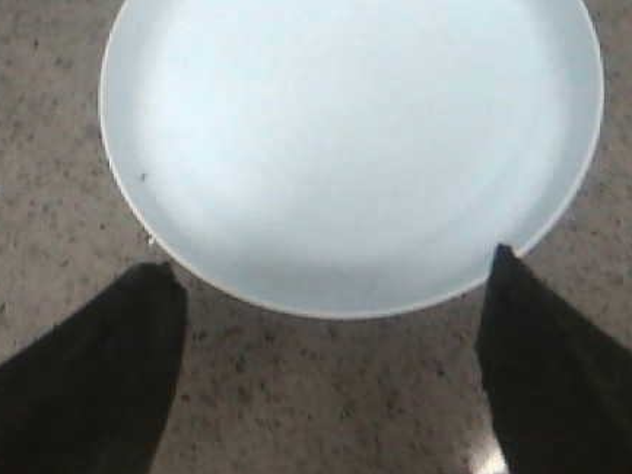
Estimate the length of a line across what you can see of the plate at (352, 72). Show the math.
True size ≈ 18.2 cm
Edge pixels: (101, 94), (602, 94)
Size in pixels = 602 - 101 = 501 px
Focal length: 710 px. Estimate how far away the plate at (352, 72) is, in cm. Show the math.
Distance from the camera = focal length × true size / size in pixels = 710 × 18.2 / 501 = 25.8 cm
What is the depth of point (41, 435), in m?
0.075
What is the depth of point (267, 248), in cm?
25.6
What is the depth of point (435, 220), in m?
0.259
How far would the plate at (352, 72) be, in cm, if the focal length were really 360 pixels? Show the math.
Distance from the camera = focal length × true size / size in pixels = 360 × 18.2 / 501 = 13.1 cm
